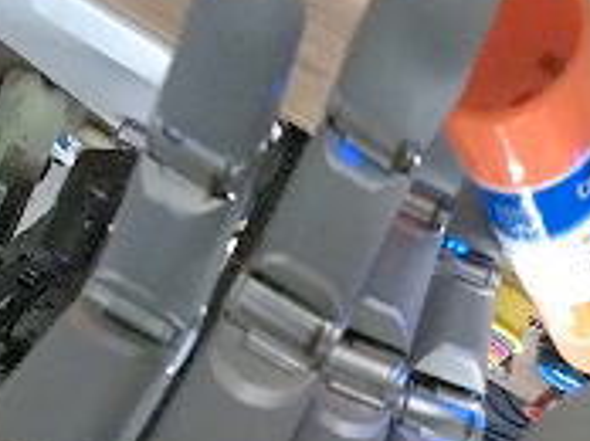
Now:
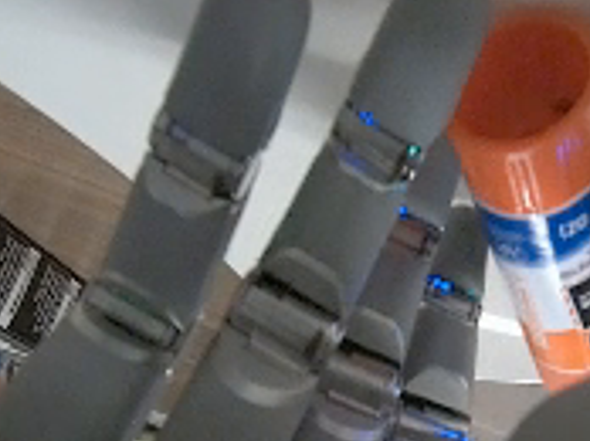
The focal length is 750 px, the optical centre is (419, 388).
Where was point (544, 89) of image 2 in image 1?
moved
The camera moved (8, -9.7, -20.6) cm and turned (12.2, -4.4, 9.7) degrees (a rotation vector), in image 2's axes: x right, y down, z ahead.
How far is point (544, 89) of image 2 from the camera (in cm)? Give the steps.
Match in image 1: it moved, so can't triangulate
Estimated depth ~ 11.1 cm
